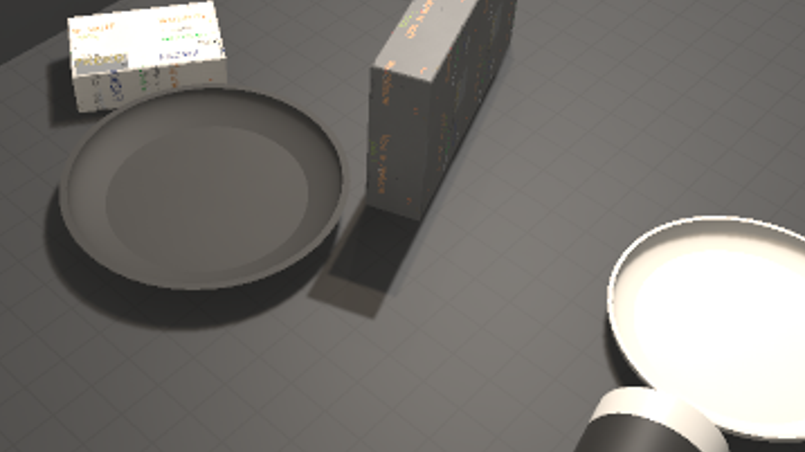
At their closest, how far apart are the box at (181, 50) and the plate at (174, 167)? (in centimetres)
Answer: 0.7
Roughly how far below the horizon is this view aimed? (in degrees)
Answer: 47
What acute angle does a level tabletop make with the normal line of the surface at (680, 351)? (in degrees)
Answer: 90
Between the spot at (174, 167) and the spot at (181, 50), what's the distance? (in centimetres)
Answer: 7.5
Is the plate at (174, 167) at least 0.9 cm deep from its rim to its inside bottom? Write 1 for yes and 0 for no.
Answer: 1
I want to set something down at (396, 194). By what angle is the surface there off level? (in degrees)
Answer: 90
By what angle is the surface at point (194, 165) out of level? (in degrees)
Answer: 0
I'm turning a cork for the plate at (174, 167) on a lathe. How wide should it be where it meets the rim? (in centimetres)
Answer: 14.4
